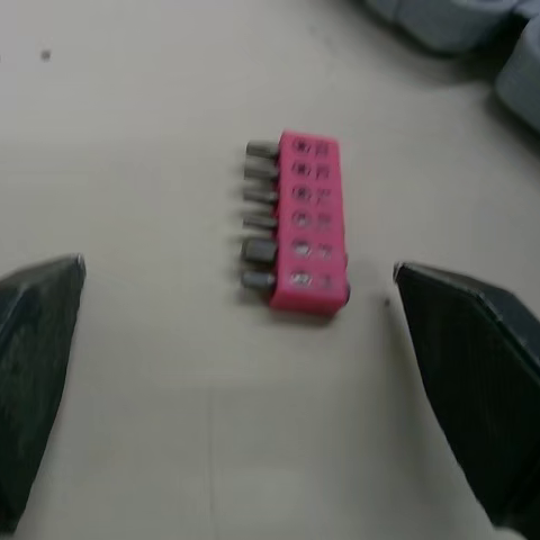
| the bit holder est. width | 3 centimeters |
| depth at the bit holder | 12 centimeters |
